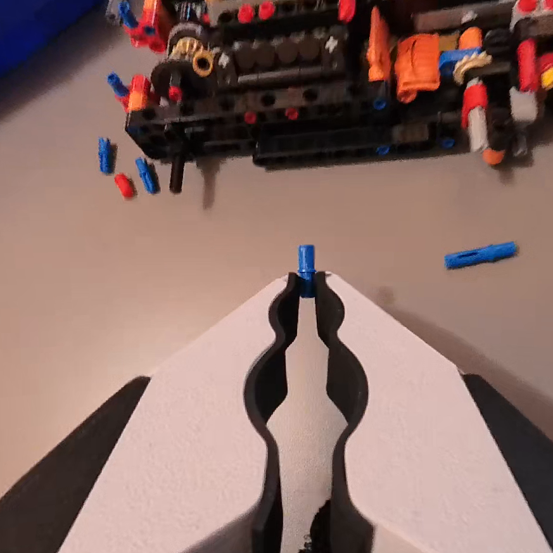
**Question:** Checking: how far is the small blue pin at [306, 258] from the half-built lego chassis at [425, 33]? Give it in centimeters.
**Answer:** That's roughly 11.0 cm.

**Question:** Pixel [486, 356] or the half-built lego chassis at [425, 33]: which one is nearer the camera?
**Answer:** Pixel [486, 356] sits closer.

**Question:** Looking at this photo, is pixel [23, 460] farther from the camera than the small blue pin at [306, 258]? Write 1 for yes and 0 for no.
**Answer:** 1

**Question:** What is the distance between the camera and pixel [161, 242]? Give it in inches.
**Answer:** Close to 8.7 in.

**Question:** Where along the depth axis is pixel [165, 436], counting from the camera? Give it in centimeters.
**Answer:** I'd estimate 8.1 cm.

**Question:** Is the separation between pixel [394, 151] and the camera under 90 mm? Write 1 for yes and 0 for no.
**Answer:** 0

